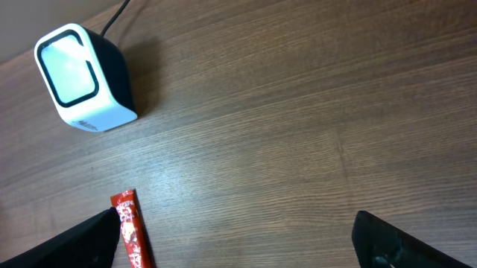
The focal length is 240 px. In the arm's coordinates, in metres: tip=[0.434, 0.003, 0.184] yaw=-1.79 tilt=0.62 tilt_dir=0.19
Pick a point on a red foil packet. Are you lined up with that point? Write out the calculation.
Red foil packet: pixel (123, 200)
Where the gripper would land, going straight down: (283, 185)
Error right in the image ≈ -0.222 m
Error up in the image ≈ -0.028 m
Image right, in the arm's axes = (cos(yaw), sin(yaw)) = (cos(-1.79), sin(-1.79)) = (-0.217, -0.976)
Image up, in the arm's axes = (-sin(yaw), cos(yaw)) = (0.976, -0.217)
Move = error right · image right + error up · image up = -0.222 · (-0.217, -0.976) + (-0.028) · (0.976, -0.217) = (0.021, 0.223) m
New position = tip + move = (0.434, 0.003) + (0.021, 0.223) = (0.455, 0.226) m
Length of the move = √(0.021² + 0.223²) = 0.224 m
Lined up (within 0.02 m)? 0.224 ≥ 0.02, so no
